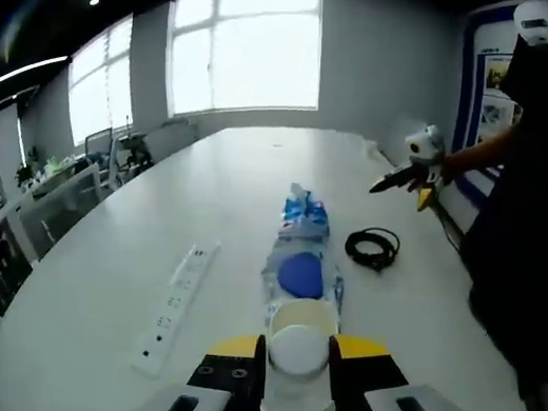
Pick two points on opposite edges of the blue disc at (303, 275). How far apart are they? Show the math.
Real span ≈ 7.3 cm
Opposite edges: (277, 275), (321, 275)
Apparent span = 321 − 277 = 44 px
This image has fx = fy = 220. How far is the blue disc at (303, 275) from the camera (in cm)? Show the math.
Depth = focal length × real span ÷ apparent span = 220 × 7.3 ÷ 44 = 36.5 cm
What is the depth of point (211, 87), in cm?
201.6
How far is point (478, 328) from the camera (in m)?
0.27
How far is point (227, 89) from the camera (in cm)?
201.8
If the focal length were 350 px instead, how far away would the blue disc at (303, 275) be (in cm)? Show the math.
Depth = focal length × real span ÷ apparent span = 350 × 7.3 ÷ 44 = 58.1 cm
